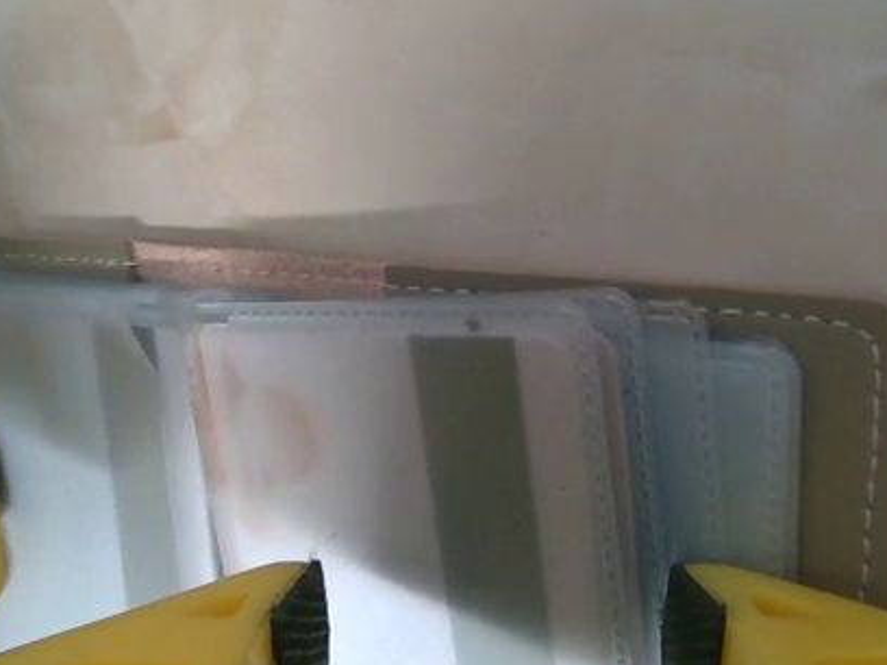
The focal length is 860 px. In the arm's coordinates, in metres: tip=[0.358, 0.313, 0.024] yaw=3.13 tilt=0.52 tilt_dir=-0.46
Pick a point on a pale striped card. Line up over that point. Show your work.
Pale striped card: pixel (475, 490)
Where the gripper would land: (516, 587)
Error right in the image ≈ -0.004 m
Error up in the image ≈ 0.011 m
Image right, in the arm's axes = (cos(yaw), sin(yaw)) = (cos(3.13), sin(3.13)) = (-1.000, 0.012)
Image up, in the arm's axes = (-sin(yaw), cos(yaw)) = (-0.012, -1.000)
Move = error right · image right + error up · image up = -0.004 · (-1.000, 0.012) + 0.011 · (-0.012, -1.000) = (0.004, -0.011) m
New position = tip + move = (0.358, 0.313) + (0.004, -0.011) = (0.362, 0.302) m
Distance to move = √(0.004² + (-0.011)²) = 0.012 m
Lined up before the move (within 0.02 m)? 0.012 < 0.02, so yes
